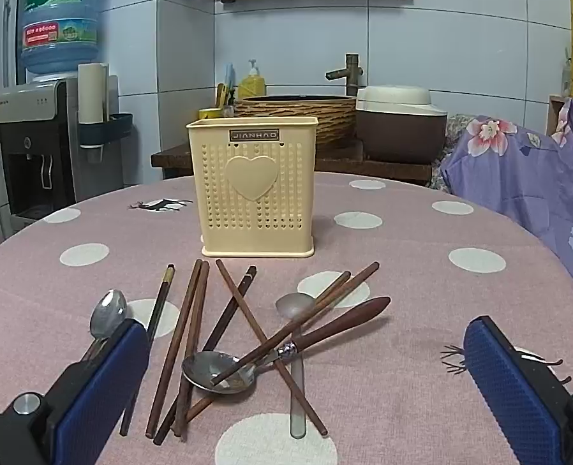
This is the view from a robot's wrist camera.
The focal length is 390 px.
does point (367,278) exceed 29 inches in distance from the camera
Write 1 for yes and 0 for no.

0

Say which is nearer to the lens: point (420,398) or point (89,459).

point (89,459)

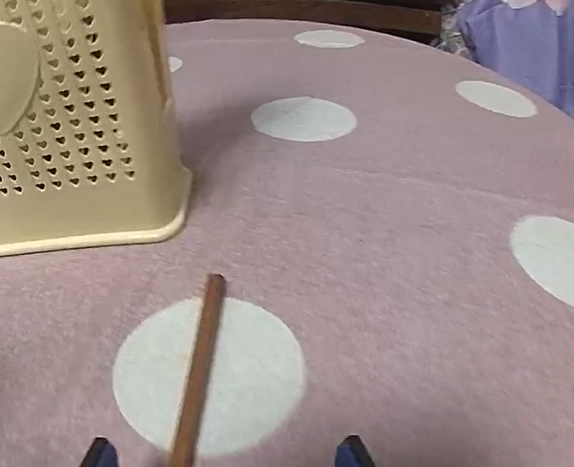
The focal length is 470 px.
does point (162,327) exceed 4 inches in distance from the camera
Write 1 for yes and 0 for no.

1

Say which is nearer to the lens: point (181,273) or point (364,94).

point (181,273)

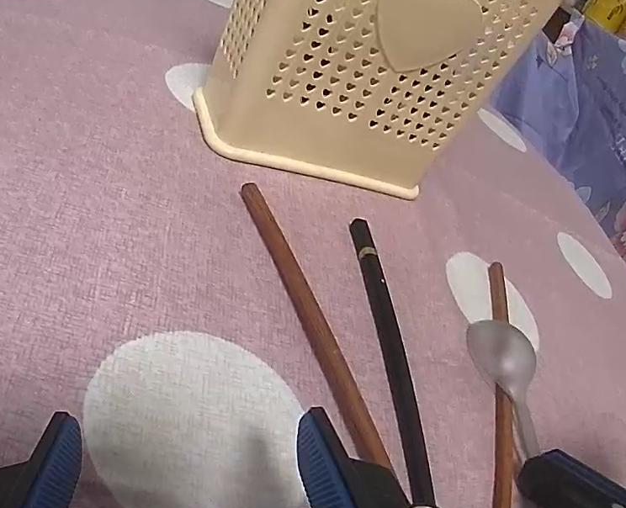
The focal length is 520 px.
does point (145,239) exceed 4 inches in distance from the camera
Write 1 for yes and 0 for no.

1

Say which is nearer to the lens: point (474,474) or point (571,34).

point (474,474)

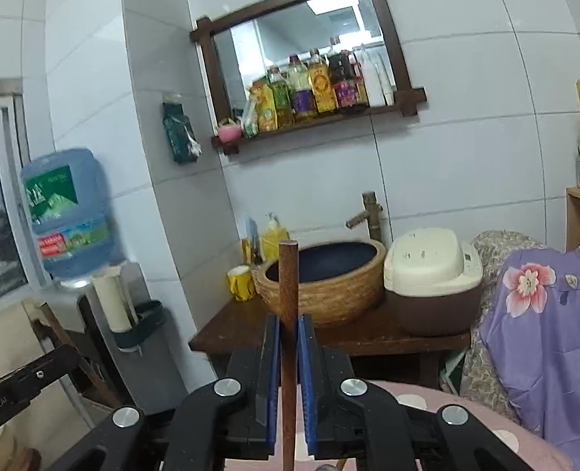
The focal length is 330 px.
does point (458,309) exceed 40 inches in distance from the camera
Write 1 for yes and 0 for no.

0

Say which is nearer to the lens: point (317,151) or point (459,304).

point (459,304)

